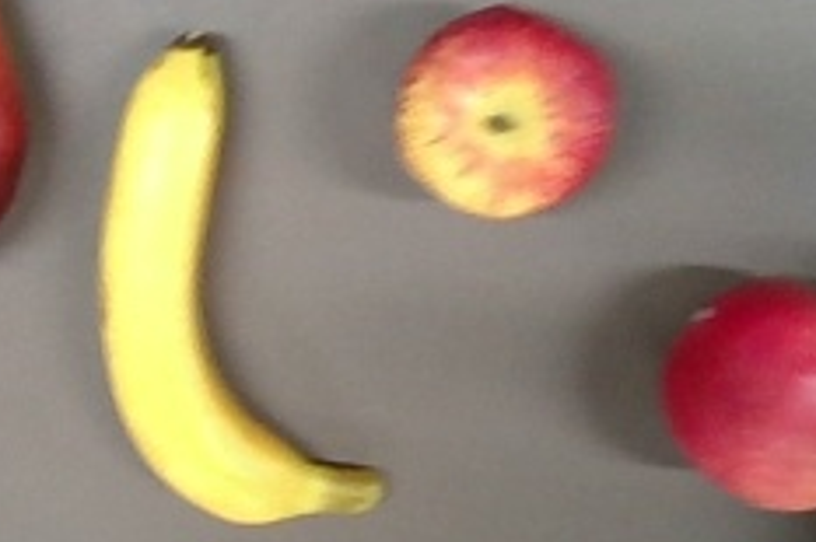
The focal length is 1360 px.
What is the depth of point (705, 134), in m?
0.499
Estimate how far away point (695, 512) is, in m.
0.527
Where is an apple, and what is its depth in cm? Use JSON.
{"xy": [506, 110], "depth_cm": 44.0}
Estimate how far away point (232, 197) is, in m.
0.521
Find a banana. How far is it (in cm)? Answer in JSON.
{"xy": [173, 298], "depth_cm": 49.5}
